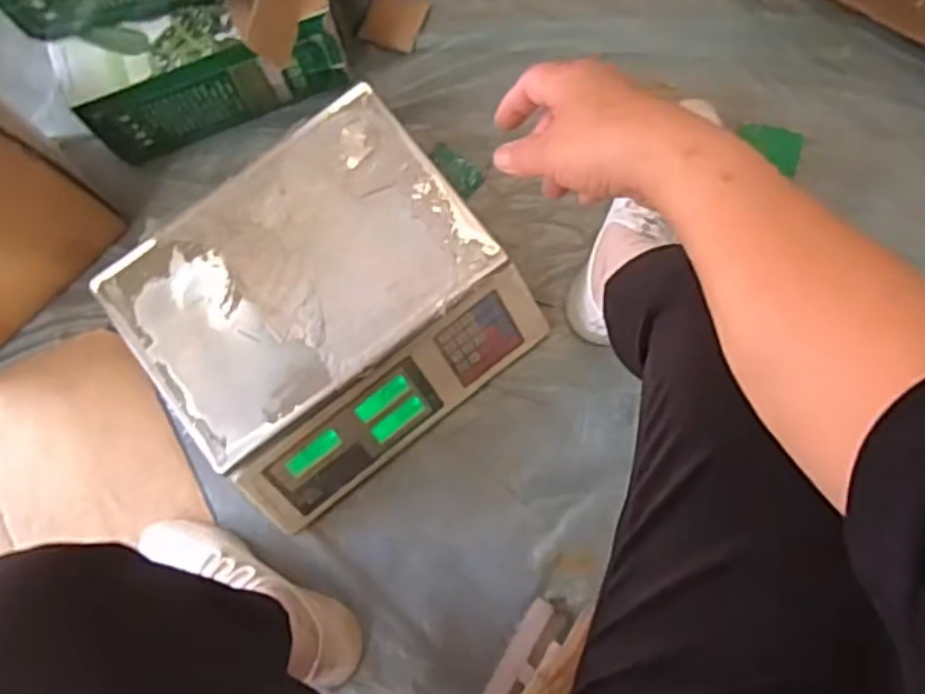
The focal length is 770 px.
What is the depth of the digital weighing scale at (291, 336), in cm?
75.4
